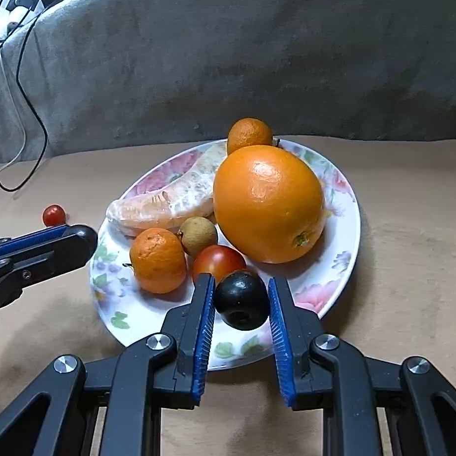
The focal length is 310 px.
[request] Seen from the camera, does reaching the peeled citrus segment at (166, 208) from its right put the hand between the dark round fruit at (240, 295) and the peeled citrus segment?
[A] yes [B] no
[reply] A
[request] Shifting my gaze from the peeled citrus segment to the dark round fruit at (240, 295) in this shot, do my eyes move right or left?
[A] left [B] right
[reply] B
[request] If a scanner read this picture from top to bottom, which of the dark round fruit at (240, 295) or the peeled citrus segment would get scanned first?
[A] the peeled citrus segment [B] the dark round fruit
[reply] A
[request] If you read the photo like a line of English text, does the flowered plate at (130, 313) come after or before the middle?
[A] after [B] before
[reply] B
